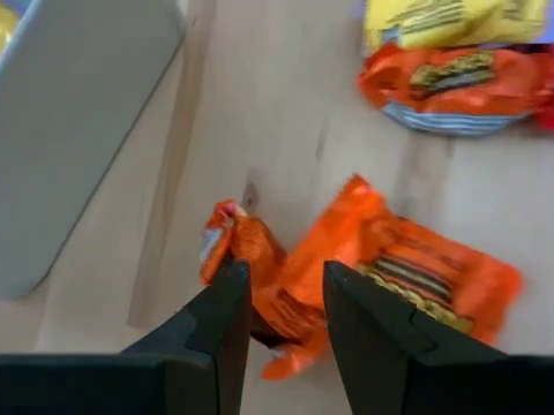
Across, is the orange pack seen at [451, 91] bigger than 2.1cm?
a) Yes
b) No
a
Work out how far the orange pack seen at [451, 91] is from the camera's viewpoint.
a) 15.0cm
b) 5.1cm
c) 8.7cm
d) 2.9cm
a
